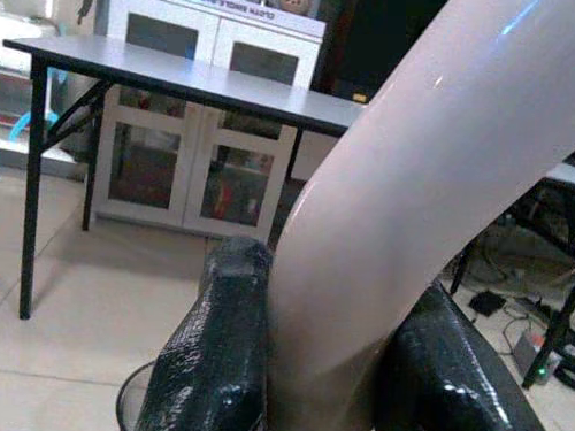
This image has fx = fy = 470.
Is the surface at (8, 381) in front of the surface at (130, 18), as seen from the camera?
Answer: Yes.
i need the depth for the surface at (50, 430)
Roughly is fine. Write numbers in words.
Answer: Eighty-five centimetres.
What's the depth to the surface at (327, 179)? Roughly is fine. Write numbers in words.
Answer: Six centimetres.
